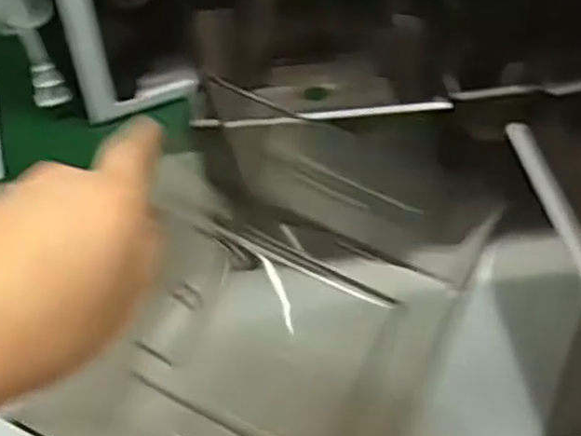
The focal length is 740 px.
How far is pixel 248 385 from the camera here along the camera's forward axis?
1.490 ft

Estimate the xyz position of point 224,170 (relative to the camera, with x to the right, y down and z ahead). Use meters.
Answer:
(-0.044, -0.032, 0.501)

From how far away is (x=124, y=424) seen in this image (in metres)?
0.41

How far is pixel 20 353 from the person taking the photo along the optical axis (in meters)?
0.23

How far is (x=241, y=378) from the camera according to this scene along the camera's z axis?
454 millimetres

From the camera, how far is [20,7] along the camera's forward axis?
67.8cm

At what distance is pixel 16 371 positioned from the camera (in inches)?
9.09

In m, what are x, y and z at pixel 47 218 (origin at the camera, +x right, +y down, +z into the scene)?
(-0.082, 0.000, 0.248)

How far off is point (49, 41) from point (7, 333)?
521 millimetres

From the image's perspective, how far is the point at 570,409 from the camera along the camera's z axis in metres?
0.43

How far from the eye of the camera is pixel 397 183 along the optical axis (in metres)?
0.55

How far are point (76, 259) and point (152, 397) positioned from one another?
18.2cm

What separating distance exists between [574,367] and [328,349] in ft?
0.47

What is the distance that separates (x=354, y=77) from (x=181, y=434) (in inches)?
9.88

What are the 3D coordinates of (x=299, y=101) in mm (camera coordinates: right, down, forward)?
(6, -77, 493)

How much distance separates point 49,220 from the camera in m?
0.25
